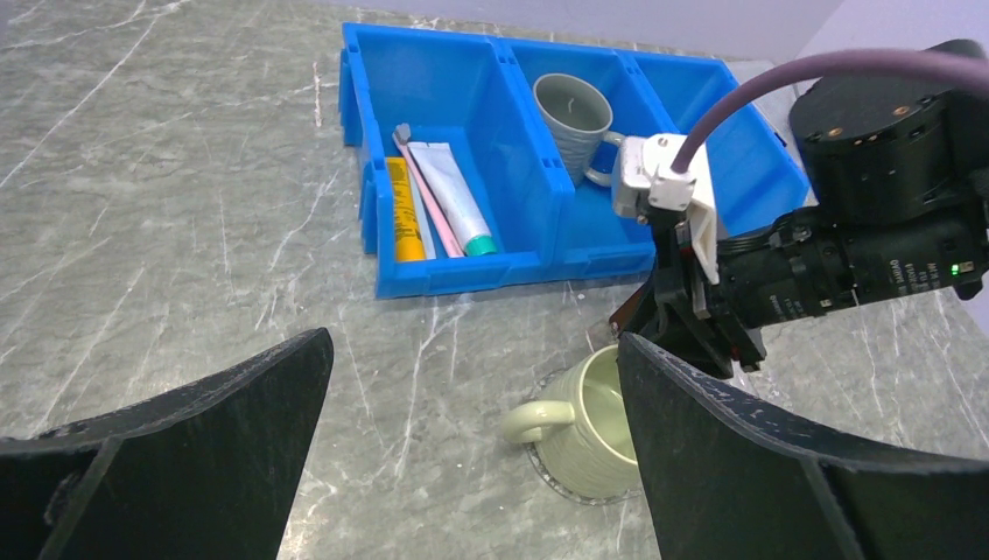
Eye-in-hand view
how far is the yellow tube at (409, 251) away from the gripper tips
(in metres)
0.302m
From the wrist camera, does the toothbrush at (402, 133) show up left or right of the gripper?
left
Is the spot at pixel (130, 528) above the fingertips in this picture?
no
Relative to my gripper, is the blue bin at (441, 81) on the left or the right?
left
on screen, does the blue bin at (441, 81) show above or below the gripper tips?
above
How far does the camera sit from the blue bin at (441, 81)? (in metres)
0.519m
